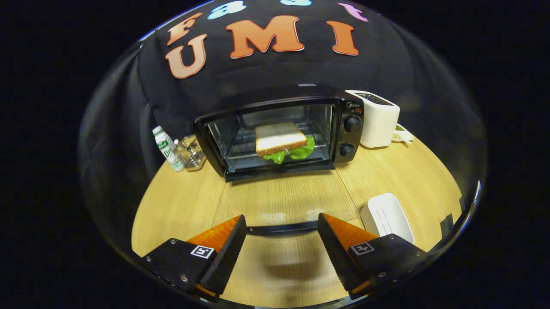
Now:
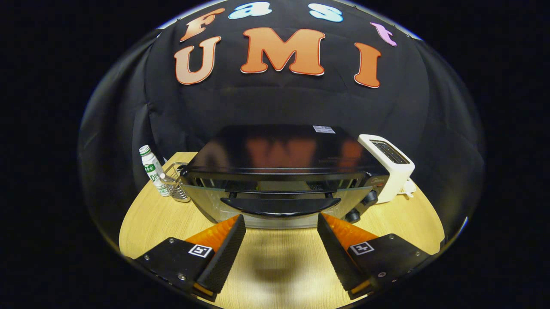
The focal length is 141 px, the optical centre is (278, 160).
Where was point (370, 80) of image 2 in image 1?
[349, 49]
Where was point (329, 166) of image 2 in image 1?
[307, 98]
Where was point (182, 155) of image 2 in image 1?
[191, 137]
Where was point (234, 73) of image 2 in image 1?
[225, 60]
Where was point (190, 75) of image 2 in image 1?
[186, 69]
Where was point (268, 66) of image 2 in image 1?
[254, 49]
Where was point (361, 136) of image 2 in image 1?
[347, 91]
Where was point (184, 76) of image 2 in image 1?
[180, 71]
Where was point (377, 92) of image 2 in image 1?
[358, 58]
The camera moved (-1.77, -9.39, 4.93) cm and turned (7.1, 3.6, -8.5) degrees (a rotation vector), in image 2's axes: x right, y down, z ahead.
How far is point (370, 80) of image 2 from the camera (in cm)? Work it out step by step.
Match in image 1: (349, 49)
Lens distortion: too large to triangulate
Depth ~ 43.9 cm
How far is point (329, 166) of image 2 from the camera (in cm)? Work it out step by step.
Match in image 1: (307, 98)
Lens distortion: too large to triangulate
Depth ~ 17.9 cm
